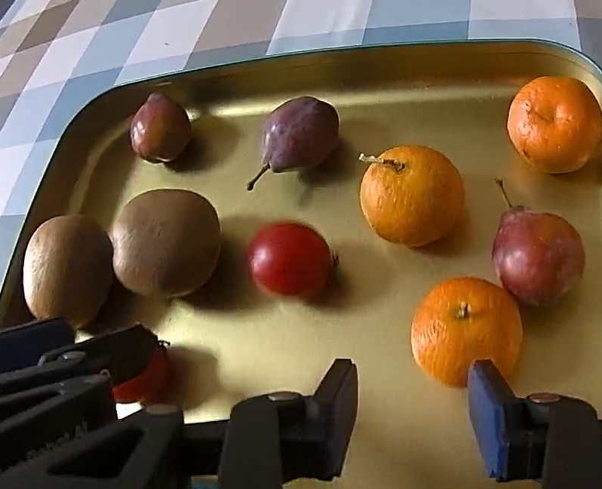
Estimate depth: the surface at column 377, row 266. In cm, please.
Approximately 24.8 cm.
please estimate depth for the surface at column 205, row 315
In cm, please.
Approximately 26.8 cm.
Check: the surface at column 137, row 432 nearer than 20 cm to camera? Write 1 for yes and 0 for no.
1
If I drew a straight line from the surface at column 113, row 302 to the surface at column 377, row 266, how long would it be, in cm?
Approximately 14.5 cm.
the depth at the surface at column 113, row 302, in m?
Approximately 0.293 m.
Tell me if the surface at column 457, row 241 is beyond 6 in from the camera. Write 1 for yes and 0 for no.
1
